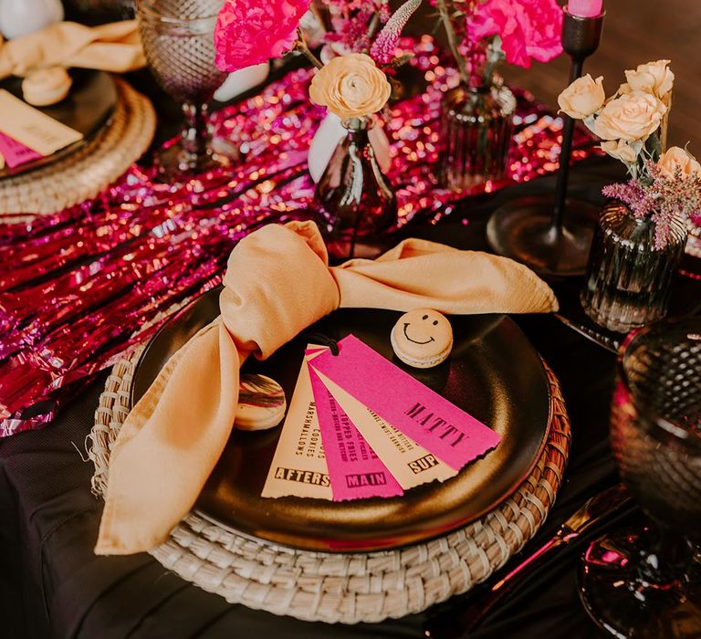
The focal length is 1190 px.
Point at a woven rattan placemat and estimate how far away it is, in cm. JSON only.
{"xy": [344, 573], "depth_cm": 72.4}
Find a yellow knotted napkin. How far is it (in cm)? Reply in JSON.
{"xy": [259, 328], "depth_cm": 83.0}
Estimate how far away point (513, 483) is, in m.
0.752
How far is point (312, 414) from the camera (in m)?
0.812
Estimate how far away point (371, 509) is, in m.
0.747
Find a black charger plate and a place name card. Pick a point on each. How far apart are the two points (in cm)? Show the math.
Black charger plate: pixel (420, 512), depth ≈ 74.2 cm
Place name card: pixel (368, 430), depth ≈ 79.8 cm
Difference in the image plane ≈ 5.6 cm
Depth difference = 79.8 - 74.2 = 5.6 cm
Total distance = √(difference in the image plane² + depth difference²) = √(5.6² + 5.6²) = 7.9 cm
